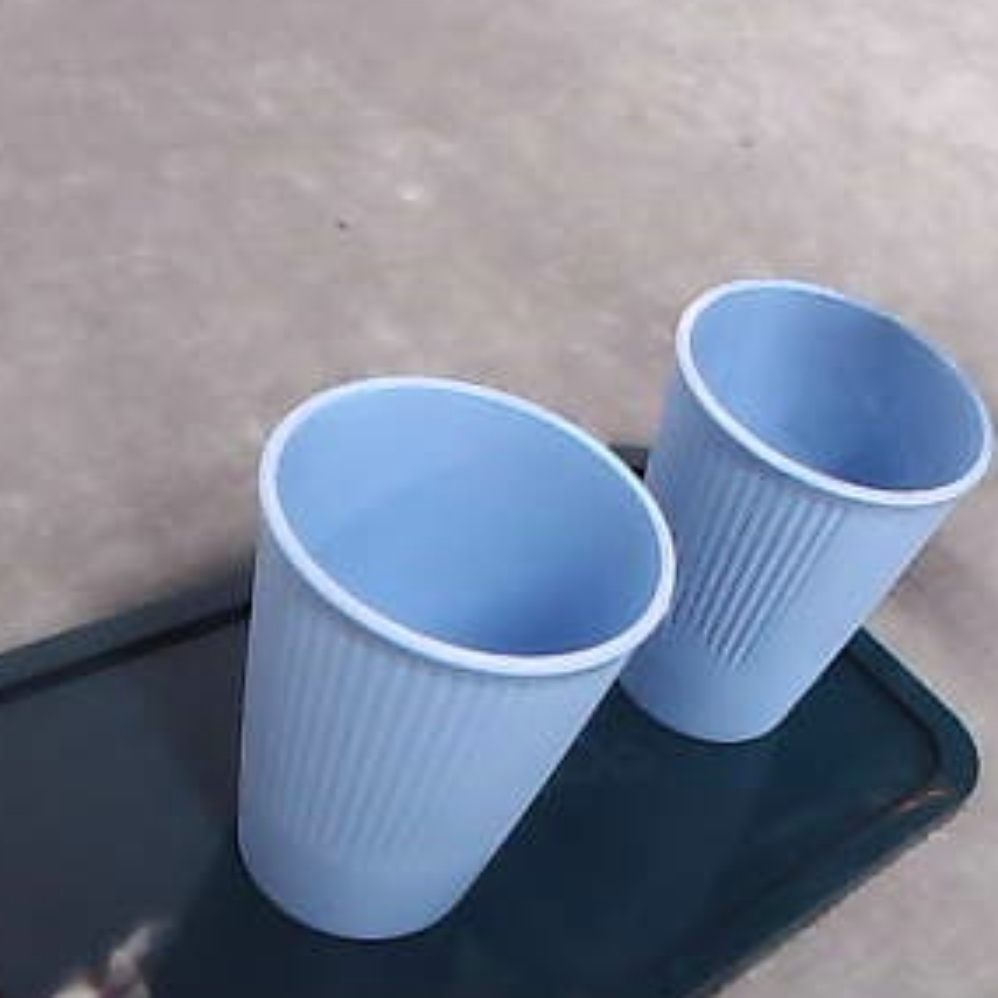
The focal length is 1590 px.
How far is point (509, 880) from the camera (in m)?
0.398
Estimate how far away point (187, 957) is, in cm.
35.3
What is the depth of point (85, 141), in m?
0.557
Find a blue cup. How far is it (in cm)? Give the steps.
Position in the image: (460, 558)
Endpoints: (436, 918), (476, 388)
Apparent span = √((476 − 436)² + (918 − 388)²) = 532 px
Real span ≈ 12.2 cm
Distance = focal length × real span / apparent span = 1590 × 12.2 / 532 = 36.5 cm
